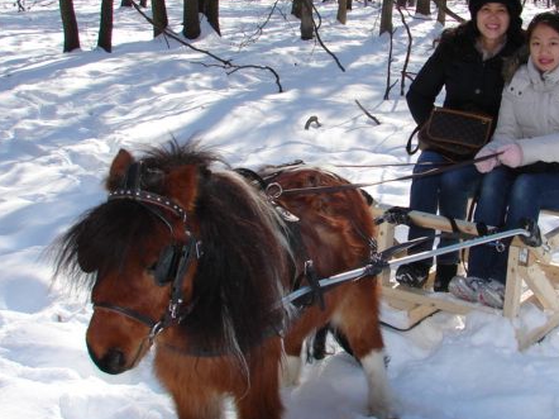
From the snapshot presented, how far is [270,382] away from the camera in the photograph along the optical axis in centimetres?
230

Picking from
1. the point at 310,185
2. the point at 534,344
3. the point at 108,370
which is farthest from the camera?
the point at 534,344

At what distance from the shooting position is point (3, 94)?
897 cm

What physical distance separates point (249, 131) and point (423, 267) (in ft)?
13.5

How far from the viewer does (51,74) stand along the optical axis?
10544 millimetres

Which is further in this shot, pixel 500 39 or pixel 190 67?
pixel 190 67

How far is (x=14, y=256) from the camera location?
14.2ft

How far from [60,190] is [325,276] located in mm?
3620

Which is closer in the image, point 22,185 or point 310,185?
point 310,185

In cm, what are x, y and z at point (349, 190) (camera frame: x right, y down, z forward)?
(31, -8, 298)

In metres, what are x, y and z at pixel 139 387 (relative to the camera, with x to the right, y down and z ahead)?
(-0.62, 0.79, 3.06)

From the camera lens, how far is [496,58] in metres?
3.69

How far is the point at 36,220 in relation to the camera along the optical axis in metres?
5.00

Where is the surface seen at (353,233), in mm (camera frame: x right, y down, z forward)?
(318, 103, 2884)

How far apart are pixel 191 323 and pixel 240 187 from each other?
0.44m

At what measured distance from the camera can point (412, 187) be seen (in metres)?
3.83

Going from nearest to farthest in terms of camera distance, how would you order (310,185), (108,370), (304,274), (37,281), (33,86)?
(108,370) → (304,274) → (310,185) → (37,281) → (33,86)

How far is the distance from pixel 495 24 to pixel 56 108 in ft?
21.1

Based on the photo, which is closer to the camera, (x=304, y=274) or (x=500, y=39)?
(x=304, y=274)

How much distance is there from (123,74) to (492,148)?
851cm

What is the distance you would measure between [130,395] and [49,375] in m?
0.40

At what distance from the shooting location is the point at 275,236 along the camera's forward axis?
2.19 metres

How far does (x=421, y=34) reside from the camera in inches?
674
